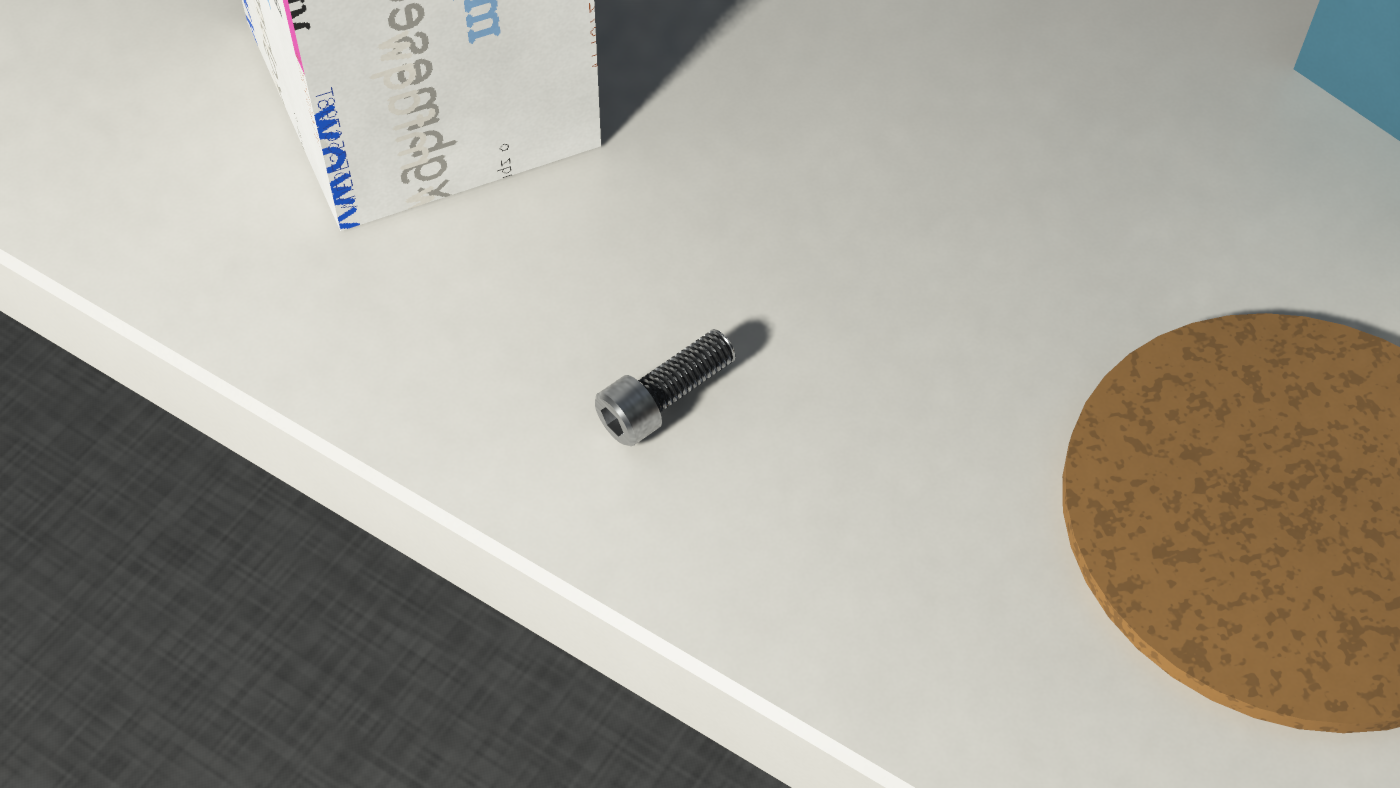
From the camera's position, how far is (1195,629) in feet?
1.125

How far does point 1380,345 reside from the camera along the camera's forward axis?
1.247ft

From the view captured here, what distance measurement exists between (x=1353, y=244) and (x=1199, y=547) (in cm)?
9.0

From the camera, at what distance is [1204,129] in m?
0.419

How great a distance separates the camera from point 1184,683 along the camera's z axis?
13.41 inches

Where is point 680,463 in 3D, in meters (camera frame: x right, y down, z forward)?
(-0.004, 0.014, 0.367)

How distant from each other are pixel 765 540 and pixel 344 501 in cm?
8.9

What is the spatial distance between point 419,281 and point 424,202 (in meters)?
0.021

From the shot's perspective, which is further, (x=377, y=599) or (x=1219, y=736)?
(x=377, y=599)

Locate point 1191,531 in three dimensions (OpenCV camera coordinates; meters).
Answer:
(0.093, 0.026, 0.355)

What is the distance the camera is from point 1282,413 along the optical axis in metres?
0.370

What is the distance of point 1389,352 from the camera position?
1.244ft

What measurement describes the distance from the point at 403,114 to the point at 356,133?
0.40 inches

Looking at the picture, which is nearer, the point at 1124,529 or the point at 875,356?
the point at 1124,529

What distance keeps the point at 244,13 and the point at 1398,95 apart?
0.262 m

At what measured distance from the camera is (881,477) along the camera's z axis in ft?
1.199

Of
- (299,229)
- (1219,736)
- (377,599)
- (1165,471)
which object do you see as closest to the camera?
(1219,736)

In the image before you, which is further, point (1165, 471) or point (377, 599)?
point (377, 599)

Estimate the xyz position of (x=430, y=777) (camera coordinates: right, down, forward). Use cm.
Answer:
(-18.3, 26.0, 126.9)

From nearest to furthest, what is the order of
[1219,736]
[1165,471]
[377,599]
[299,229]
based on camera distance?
1. [1219,736]
2. [1165,471]
3. [299,229]
4. [377,599]

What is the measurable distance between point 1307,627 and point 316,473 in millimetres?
194

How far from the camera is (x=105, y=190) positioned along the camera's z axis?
0.405 meters

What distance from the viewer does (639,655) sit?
35.2 cm
